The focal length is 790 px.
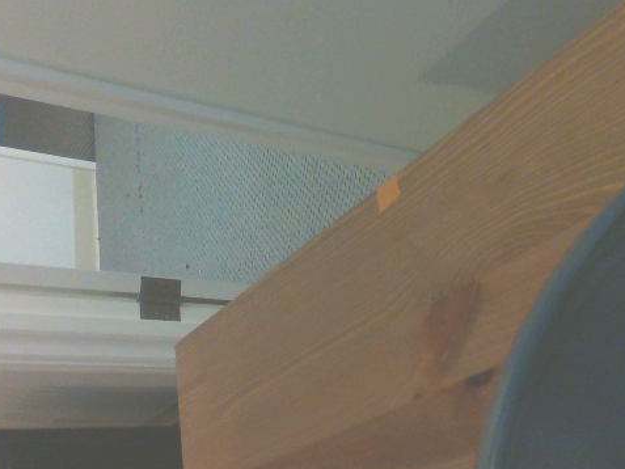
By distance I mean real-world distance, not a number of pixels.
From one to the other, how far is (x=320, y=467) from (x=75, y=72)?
49.2 cm

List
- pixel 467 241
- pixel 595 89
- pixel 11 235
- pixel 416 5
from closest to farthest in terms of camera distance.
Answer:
pixel 595 89, pixel 467 241, pixel 416 5, pixel 11 235

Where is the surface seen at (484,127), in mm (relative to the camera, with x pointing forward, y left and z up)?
(427, -92, 58)

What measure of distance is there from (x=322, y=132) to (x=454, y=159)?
0.571 m

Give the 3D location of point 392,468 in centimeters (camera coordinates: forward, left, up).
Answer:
(46.2, -4.6, -13.5)

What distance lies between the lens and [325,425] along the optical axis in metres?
0.521

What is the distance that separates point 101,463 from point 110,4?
1.499 m

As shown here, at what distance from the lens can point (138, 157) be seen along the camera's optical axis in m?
3.085

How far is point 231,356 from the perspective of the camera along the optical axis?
2.089 ft

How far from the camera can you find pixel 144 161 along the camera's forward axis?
3024 mm

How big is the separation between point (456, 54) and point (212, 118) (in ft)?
0.930

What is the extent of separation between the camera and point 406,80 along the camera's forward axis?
920 millimetres

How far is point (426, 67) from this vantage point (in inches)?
35.47

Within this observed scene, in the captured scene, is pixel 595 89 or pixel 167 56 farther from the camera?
pixel 167 56

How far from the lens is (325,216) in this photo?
194.2 cm

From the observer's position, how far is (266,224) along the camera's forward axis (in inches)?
85.77

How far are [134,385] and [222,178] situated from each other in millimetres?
704

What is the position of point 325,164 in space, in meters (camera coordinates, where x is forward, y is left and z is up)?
(1.961, -0.033, 0.174)

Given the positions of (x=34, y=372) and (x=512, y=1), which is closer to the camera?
(x=512, y=1)

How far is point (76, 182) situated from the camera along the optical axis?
350.9 centimetres

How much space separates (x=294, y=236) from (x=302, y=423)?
1.517 m

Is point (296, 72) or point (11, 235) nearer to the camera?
point (296, 72)

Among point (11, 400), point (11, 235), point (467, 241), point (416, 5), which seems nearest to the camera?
point (467, 241)
